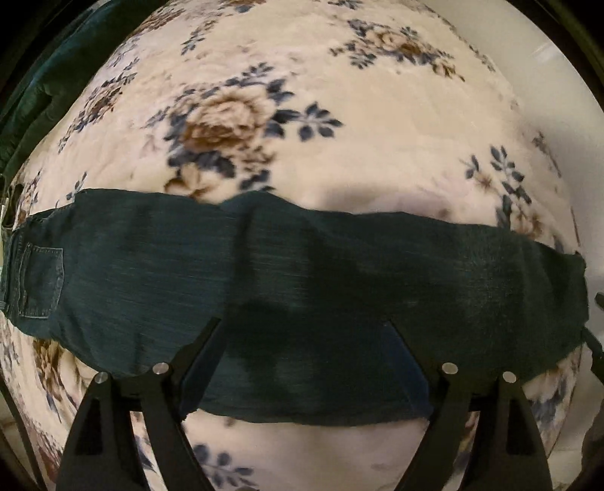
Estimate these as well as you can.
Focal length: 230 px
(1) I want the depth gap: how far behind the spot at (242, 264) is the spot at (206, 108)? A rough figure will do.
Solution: 4 cm more distance.
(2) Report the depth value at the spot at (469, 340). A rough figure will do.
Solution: 14 cm from the camera.
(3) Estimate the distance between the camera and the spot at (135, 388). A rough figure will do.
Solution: Close to 5 cm.
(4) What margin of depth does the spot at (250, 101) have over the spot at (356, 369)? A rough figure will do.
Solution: 6 cm farther.
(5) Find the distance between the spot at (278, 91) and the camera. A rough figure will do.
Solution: 20 cm.
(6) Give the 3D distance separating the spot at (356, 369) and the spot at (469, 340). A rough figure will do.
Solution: Just about 9 cm.
